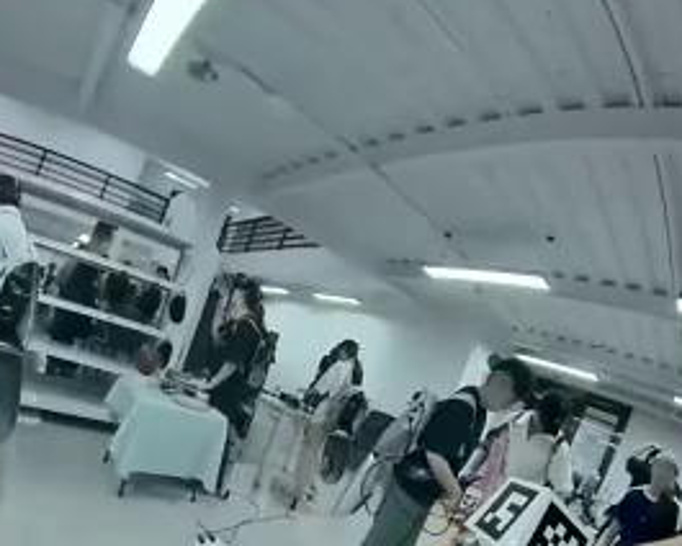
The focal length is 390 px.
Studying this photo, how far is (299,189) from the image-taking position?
12.543 ft

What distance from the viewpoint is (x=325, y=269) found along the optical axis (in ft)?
17.70

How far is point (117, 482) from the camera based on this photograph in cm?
198.2

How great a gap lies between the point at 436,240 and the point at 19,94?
164.50 inches

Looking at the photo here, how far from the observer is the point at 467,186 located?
3217mm

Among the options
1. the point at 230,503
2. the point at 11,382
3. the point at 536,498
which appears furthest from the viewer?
the point at 230,503

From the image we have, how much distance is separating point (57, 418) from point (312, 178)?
10.064 ft

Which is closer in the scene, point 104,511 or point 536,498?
point 536,498

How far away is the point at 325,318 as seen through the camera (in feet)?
17.14

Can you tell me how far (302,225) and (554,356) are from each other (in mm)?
3442

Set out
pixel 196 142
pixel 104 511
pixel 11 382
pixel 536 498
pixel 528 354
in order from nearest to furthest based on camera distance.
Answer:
1. pixel 536 498
2. pixel 11 382
3. pixel 104 511
4. pixel 196 142
5. pixel 528 354

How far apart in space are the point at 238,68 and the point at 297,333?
141.25 inches

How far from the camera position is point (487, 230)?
3695 millimetres

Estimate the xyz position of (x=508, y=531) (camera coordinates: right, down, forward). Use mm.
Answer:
(134, 178, 240)

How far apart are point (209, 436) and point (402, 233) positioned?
9.932 feet

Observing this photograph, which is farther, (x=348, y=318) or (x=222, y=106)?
(x=348, y=318)

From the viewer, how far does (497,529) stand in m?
0.26

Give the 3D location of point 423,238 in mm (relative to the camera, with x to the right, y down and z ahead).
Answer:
(866, -381, 4367)

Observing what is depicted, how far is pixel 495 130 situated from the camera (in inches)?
94.00

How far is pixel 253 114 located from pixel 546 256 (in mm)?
2760

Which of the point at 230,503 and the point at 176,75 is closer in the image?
the point at 230,503

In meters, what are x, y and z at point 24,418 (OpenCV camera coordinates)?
(-2.502, 0.969, 2.311)

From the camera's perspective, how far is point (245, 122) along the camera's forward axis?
10.979ft
